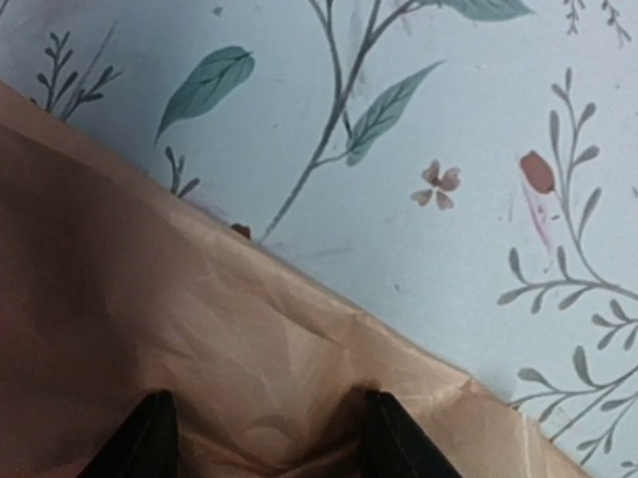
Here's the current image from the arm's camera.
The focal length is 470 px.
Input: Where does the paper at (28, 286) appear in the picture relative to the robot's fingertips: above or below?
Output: above
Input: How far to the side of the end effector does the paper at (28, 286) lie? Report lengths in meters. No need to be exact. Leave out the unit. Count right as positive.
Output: -0.06
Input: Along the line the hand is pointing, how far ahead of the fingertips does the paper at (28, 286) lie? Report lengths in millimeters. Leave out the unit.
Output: 13
